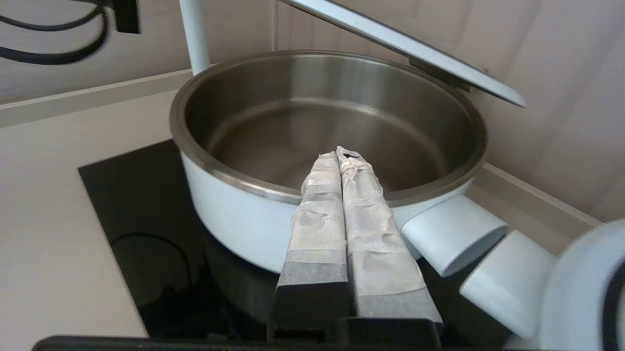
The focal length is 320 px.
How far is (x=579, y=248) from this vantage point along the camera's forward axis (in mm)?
183

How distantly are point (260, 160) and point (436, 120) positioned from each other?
0.230 meters

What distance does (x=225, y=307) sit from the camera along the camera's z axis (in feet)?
0.889

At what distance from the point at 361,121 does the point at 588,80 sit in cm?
25.9

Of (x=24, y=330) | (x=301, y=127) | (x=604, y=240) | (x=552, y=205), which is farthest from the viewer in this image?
(x=301, y=127)

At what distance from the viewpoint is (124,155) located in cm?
43.0

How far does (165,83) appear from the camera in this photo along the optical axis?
1.918 feet

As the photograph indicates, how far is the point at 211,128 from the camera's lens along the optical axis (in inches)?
15.79

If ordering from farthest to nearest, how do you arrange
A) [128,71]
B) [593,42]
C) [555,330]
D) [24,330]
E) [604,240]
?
[128,71], [593,42], [24,330], [604,240], [555,330]

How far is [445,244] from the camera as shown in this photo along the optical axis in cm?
22.7

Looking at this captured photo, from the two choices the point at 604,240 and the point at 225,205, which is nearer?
the point at 604,240

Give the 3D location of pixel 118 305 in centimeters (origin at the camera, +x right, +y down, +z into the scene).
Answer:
(-16.7, 11.0, 26.7)

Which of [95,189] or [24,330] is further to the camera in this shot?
[95,189]

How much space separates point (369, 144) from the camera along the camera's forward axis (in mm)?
442

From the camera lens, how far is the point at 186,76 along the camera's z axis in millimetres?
604

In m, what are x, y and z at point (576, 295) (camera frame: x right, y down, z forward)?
(0.130, 0.059, 0.154)

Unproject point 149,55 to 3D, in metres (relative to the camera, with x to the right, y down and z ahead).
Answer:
(-0.310, -0.229, 0.589)

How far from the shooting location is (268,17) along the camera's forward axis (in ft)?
2.289

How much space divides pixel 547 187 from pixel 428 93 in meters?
0.185

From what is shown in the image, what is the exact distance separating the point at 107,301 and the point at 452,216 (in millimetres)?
296

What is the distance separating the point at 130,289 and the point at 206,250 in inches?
2.87

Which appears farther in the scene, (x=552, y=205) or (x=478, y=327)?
(x=552, y=205)

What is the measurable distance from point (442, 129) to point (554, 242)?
0.179 metres
